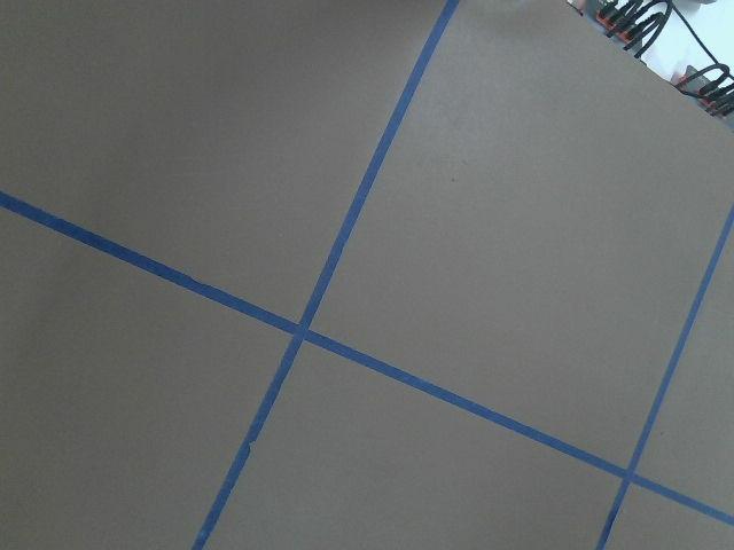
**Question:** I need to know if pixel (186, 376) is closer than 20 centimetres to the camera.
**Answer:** Nope

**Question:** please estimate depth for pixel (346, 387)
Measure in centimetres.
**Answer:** Looks like 47.5 centimetres.

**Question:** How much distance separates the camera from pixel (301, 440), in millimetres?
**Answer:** Maybe 463 millimetres.

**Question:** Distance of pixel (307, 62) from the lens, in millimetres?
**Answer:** The camera is 455 millimetres from pixel (307, 62).

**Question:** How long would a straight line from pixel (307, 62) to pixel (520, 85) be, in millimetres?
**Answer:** Estimated: 208 millimetres.

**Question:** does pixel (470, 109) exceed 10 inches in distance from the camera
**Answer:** Yep

